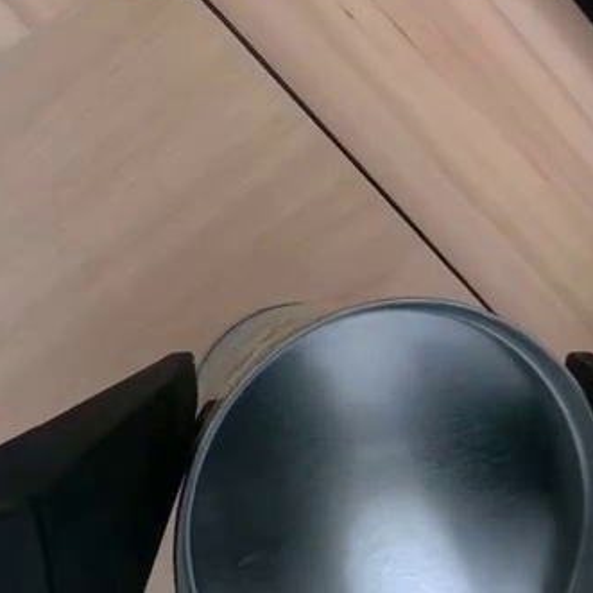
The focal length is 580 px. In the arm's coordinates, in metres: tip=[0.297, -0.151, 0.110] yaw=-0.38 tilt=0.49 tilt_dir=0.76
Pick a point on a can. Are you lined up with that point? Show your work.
Can: at (400, 473)
Spot straight below the gripper: (391, 372)
Gap right in the image ≈ -0.004 m
Gap up in the image ≈ -0.014 m
Image right, in the arm's axes = (cos(yaw), sin(yaw)) = (cos(-0.38), sin(-0.38)) = (0.929, -0.371)
Image up, in the arm's axes = (-sin(yaw), cos(yaw)) = (0.371, 0.929)
Move = gap right × image right + gap up × image up = -0.004 × (0.929, -0.371) + (-0.014) × (0.371, 0.929) = (-0.009, -0.012) m
Goal = tip + move = (0.297, -0.151) + (-0.009, -0.012) = (0.288, -0.163) m
Length of the move = √((-0.009)² + (-0.012)²) = 0.015 m
Lined up (within 0.02 m)? 0.015 < 0.02, so yes
